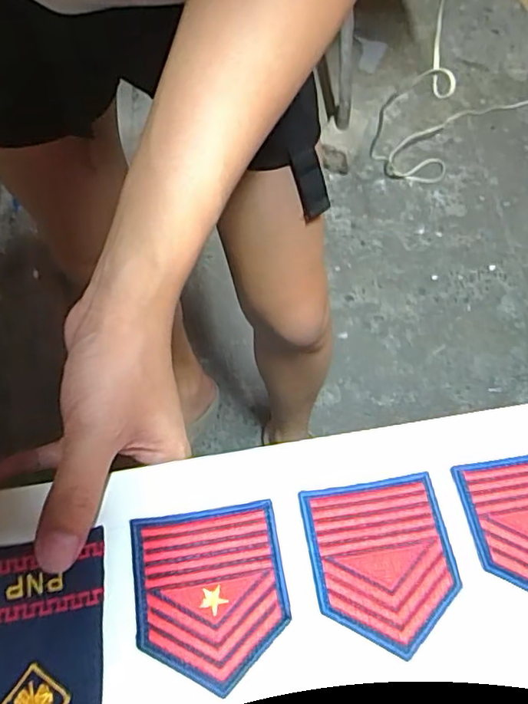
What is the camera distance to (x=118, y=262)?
0.885 feet

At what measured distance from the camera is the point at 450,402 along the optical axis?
107.3 cm

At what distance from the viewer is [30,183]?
536mm

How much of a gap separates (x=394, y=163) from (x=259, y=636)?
1264 mm

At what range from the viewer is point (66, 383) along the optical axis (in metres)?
0.25

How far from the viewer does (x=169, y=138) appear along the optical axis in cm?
27.1

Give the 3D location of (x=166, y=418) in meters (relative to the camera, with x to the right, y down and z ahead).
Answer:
(-0.047, 0.032, 0.272)

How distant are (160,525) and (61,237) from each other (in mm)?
394

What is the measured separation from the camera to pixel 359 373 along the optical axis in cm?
109.0

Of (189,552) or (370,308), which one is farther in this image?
(370,308)

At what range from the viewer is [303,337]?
1.889 feet

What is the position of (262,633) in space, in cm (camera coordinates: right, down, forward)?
(0.0, 11.8, 23.8)

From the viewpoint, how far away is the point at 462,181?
132.9 cm

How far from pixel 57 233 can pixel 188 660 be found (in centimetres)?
44.5

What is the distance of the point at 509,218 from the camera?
1.27 meters

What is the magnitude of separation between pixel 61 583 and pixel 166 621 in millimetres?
47

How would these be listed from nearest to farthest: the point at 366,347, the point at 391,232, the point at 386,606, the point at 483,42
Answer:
the point at 386,606, the point at 366,347, the point at 391,232, the point at 483,42

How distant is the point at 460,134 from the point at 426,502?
1340 millimetres

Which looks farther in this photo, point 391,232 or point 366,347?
point 391,232

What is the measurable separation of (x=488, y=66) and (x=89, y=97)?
53.42 inches

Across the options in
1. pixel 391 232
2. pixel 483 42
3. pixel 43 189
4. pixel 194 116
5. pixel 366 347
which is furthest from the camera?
pixel 483 42

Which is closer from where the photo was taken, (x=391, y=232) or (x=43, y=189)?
(x=43, y=189)

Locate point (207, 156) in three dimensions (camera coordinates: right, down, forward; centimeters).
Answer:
(-2.7, -9.3, 26.9)
